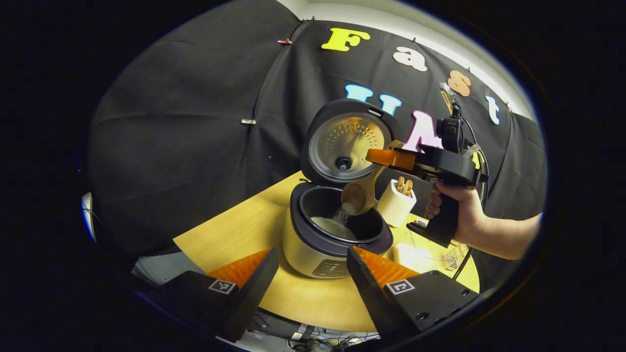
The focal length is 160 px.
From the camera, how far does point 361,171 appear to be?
1.328 feet

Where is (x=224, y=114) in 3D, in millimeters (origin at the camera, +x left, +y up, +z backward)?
(437, 362, -632)

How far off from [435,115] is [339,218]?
85.6 cm

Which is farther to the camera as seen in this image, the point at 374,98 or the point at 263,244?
the point at 374,98

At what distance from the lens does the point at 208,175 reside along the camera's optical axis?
0.69 meters

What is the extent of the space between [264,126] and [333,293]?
0.94 meters

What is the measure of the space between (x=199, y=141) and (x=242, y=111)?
31.0 centimetres

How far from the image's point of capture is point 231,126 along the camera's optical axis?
2.328 feet

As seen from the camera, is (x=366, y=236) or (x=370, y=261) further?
(x=366, y=236)

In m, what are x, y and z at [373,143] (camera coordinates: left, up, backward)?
(-0.148, 0.097, -0.350)

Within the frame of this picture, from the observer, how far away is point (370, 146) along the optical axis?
0.36m

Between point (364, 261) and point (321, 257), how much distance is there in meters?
0.13

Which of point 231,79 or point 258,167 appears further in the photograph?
point 258,167

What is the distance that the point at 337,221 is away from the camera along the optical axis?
432 millimetres

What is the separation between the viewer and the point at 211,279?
0.208 feet

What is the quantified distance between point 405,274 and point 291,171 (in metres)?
0.90

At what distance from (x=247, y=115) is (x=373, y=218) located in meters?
0.86

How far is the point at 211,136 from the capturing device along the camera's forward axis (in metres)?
0.62

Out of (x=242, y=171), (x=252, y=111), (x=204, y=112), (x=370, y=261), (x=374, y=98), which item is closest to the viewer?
(x=370, y=261)

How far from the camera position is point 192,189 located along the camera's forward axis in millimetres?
613

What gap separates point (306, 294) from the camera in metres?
0.23

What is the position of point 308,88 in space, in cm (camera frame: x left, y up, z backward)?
(1.9, 59.0, -76.8)

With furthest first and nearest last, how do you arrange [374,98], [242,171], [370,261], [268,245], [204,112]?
[242,171], [374,98], [204,112], [268,245], [370,261]
